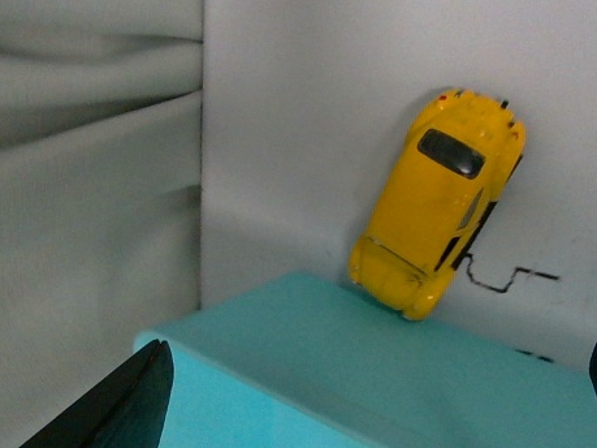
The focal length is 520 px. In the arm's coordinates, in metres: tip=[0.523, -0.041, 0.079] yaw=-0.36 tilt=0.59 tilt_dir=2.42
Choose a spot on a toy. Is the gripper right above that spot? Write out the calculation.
Toy: pixel (438, 201)
Going straight down, the gripper lands at: (531, 191)
Offset right in the picture ≈ -0.029 m
Offset up in the picture ≈ 0.000 m
Picture right, in the arm's axes = (cos(yaw), sin(yaw)) = (cos(-0.36), sin(-0.36)) = (0.936, -0.352)
Picture up, in the arm's axes = (-sin(yaw), cos(yaw)) = (0.352, 0.936)
Move = offset right × picture right + offset up × picture up = -0.029 × (0.936, -0.352) + 0.000 × (0.352, 0.936) = (-0.027, 0.010) m
New position = tip + move = (0.523, -0.041) + (-0.027, 0.010) = (0.496, -0.031) m
Length of the move = √((-0.027)² + 0.010²) = 0.029 m
Lined up (within 0.02 m)? 0.029 ≥ 0.02, so no
